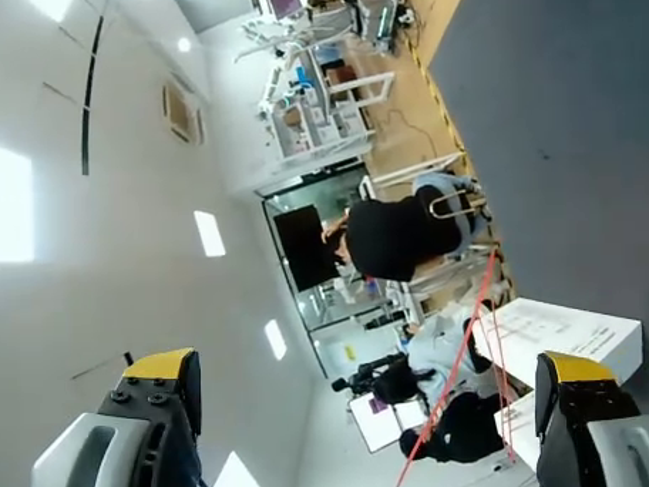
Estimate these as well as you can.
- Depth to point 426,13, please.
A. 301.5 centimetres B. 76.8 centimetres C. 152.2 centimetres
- C. 152.2 centimetres
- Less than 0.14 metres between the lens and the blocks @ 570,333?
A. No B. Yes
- A. No
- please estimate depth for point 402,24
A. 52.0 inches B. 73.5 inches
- B. 73.5 inches
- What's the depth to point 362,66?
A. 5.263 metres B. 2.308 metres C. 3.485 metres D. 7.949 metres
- C. 3.485 metres
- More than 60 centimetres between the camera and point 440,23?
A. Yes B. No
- A. Yes
